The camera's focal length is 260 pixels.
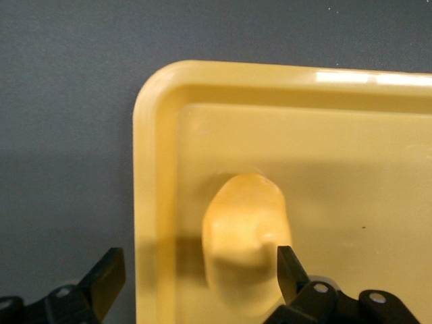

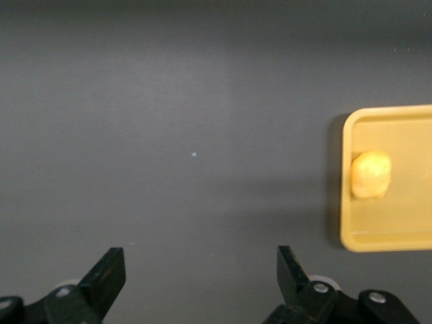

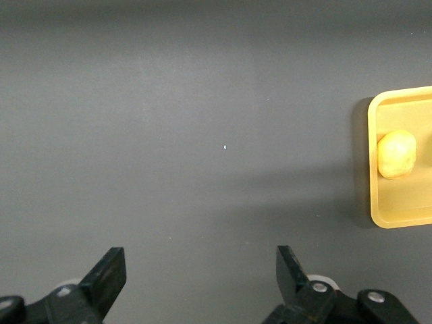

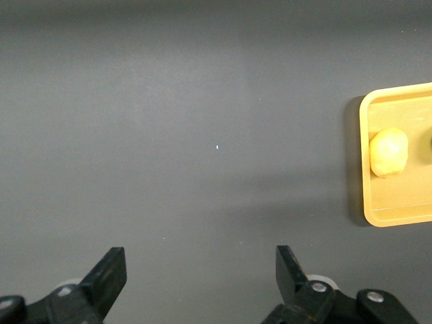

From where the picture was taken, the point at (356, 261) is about 55.4 cm away.
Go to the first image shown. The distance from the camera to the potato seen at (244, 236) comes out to 16.5 cm.
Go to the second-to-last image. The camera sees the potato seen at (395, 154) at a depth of 46.9 cm.
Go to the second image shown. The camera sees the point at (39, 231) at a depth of 52.5 cm.
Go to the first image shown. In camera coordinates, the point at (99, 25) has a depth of 18.4 cm.
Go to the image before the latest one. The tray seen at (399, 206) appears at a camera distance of 53.3 cm.
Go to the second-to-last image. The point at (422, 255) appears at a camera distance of 55.3 cm.
